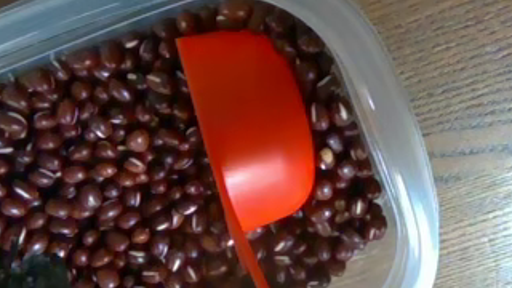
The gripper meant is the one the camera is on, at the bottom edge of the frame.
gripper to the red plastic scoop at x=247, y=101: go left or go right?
Easy: left.
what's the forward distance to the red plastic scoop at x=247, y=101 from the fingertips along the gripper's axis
2.1 in along the approach axis.
